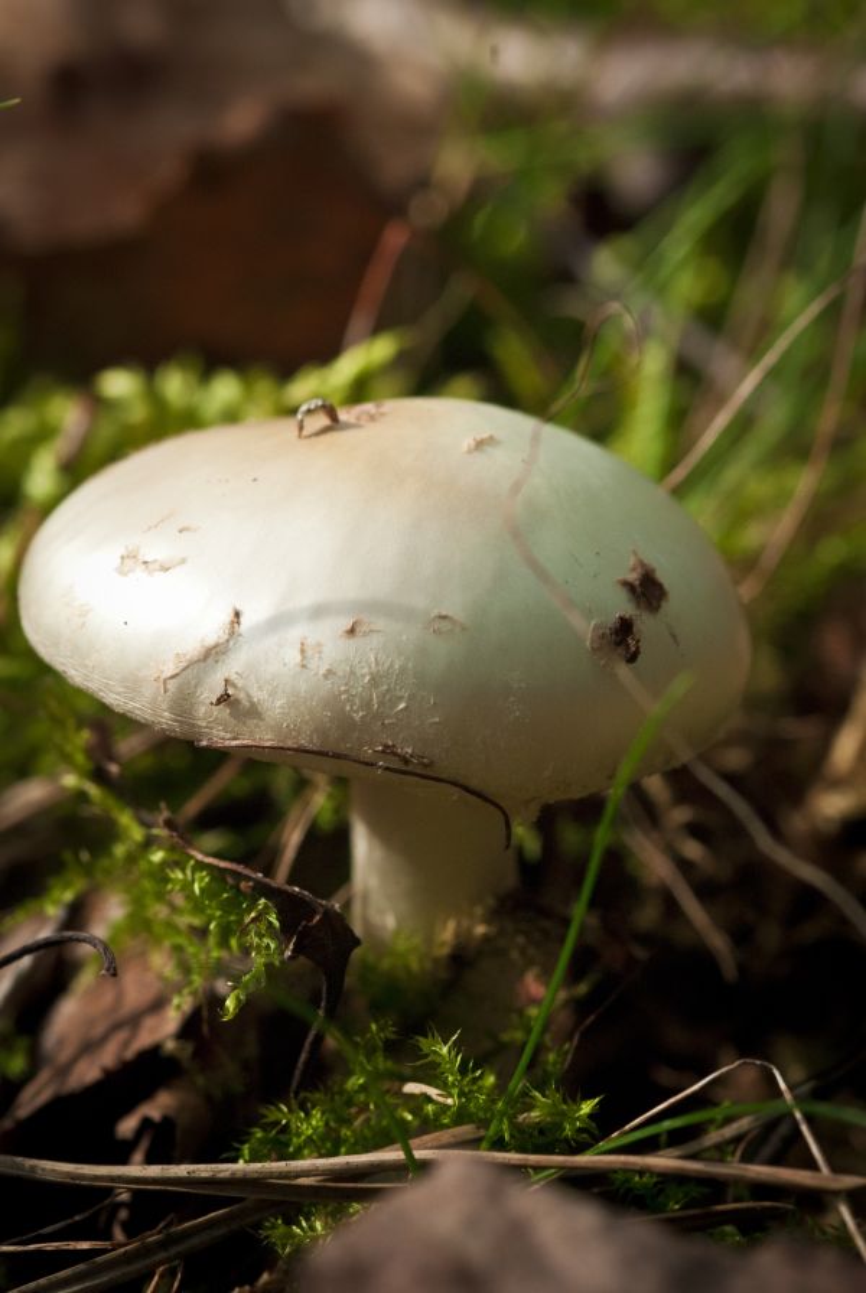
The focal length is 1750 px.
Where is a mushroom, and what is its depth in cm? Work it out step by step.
Location: (396, 624)
Edge pixels: (26, 560), (742, 681)
Span in pixels = sqrt((742 - 26)**2 + (681 - 560)**2) = 726 px
Actual span ~ 6.4 cm
Depth = focal length * actual span / span in pixels = 1750 * 6.4 / 726 = 15.4 cm
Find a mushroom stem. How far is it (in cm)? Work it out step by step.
Location: (422, 859)
Edge pixels: (396, 778), (448, 938)
Span in pixels = sqrt((448 - 396)**2 + (938 - 778)**2) = 168 px
Actual span ~ 1.7 cm
Depth = focal length * actual span / span in pixels = 1750 * 1.7 / 168 = 17.7 cm
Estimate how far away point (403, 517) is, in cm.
15.3
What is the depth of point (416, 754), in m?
0.15
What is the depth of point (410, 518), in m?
0.15
